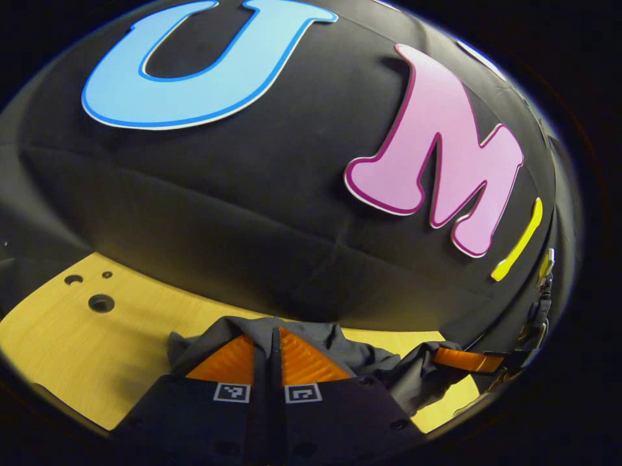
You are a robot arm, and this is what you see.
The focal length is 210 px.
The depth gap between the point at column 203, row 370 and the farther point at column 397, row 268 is 0.233m.
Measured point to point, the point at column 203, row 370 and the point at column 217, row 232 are 0.206m apart.
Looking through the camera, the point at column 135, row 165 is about 0.175m away.
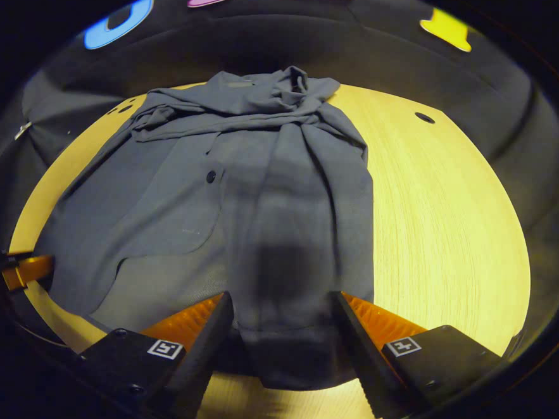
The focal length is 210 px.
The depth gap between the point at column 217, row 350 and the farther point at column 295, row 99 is 0.160m.
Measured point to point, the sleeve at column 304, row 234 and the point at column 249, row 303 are 0.081m apart.
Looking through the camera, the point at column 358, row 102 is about 0.372m away.
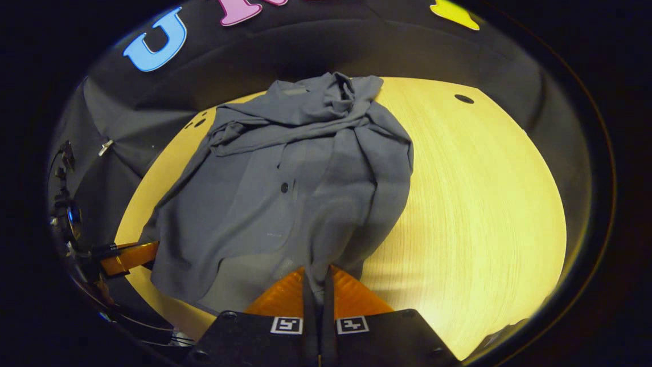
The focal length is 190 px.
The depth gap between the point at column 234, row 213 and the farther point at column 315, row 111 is 0.048m.
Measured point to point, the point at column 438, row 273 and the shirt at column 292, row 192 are 0.213m apart.
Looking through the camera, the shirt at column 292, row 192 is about 0.242m away.
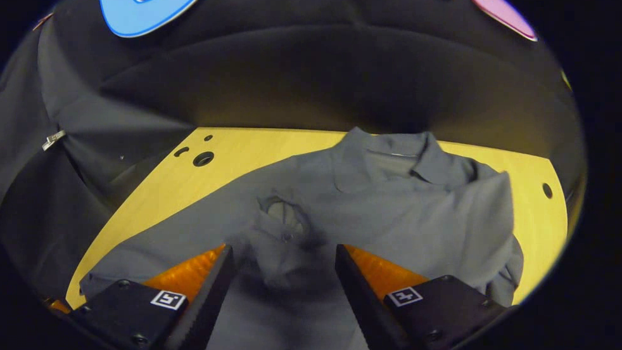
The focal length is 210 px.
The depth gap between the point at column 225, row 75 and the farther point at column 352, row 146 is 0.085m.
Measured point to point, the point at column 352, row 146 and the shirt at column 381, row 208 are 0.153m apart.
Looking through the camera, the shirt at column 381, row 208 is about 0.292m away.
